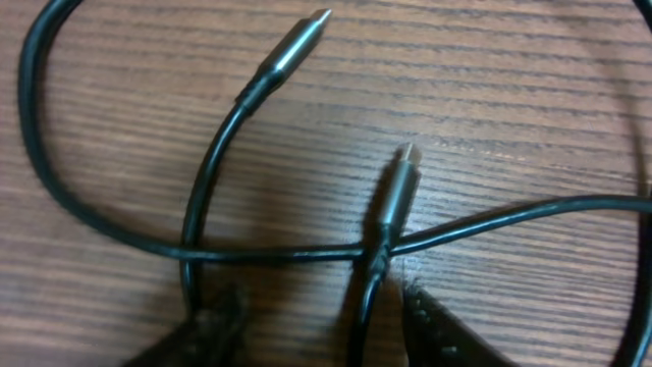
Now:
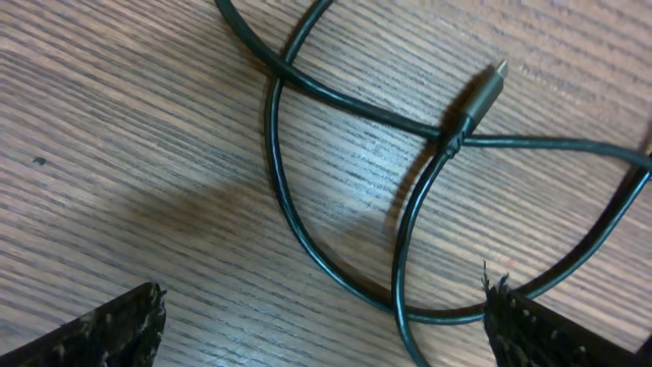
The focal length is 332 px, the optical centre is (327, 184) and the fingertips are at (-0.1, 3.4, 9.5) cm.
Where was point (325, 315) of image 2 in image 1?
out of view
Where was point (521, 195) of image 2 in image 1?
[499, 291]
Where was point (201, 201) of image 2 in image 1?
out of view
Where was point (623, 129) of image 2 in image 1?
[591, 172]
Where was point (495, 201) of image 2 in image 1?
[470, 310]
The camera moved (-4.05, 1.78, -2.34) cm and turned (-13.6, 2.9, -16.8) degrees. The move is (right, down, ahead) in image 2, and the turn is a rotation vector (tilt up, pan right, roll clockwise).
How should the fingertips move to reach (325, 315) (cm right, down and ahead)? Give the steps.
In image 1: out of view, so can't triangulate
Estimated depth ≈ 13.3 cm
Right of the camera = (x - centre x) · depth / focal length = (325 - 327) · 13.3 / 332 = -0.1 cm
Down from the camera = (y - centre y) · depth / focal length = (315 - 184) · 13.3 / 332 = 5.2 cm
From the fingertips = (right, down, depth) - fingertips = (-0.1, 5.2, 13.3) - (-0.1, 3.4, 9.5) = (0.0, 1.8, 3.8) cm
Between the fingers? no
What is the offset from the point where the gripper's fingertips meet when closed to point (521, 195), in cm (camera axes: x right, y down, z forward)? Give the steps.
In image 1: (499, 291)
Lens distortion: small
With the camera's turn undone = (499, 291) rotated by (13.6, -2.9, 16.8) degrees = (445, 247)
Shift in x = 445 - 521 = -76 px
Pixels from centre = 445 - 327 = 118 px
Depth = (focal length · move right - pixels from centre · move ahead) / shift = (332 · (-4.05) - 118 · (-2.34)) / (-76) = (-1344.6 - (-276.12)) / (-76) = -1068.48 / (-76) = 14.1 cm
Right of the camera = (x - centre x) · depth / focal length = (521 - 327) · 14.1 / 332 = 8.2 cm
Down from the camera = (y - centre y) · depth / focal length = (195 - 184) · 14.1 / 332 = 0.5 cm
From the fingertips = (right, down, depth) - fingertips = (8.2, 0.5, 14.1) - (-0.1, 3.4, 9.5) = (8.3, -2.9, 4.6) cm
Between the fingers? no
